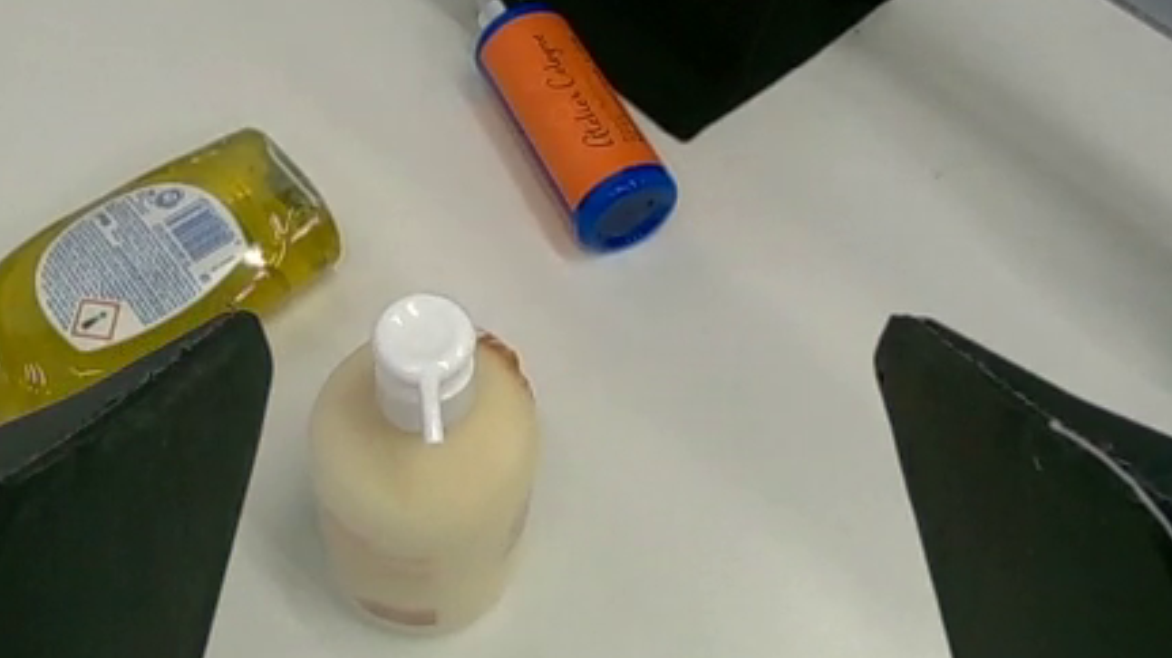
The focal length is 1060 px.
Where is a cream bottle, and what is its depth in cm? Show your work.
Position in the image: (422, 474)
Endpoints: (311, 463), (537, 463)
Size in pixels = 537 − 311 = 226 px
True size ≈ 7.3 cm
Depth = focal length × true size ÷ size in pixels = 1060 × 7.3 ÷ 226 = 34.2 cm
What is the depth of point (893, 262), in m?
0.56
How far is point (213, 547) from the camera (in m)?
0.13
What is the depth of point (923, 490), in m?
0.14
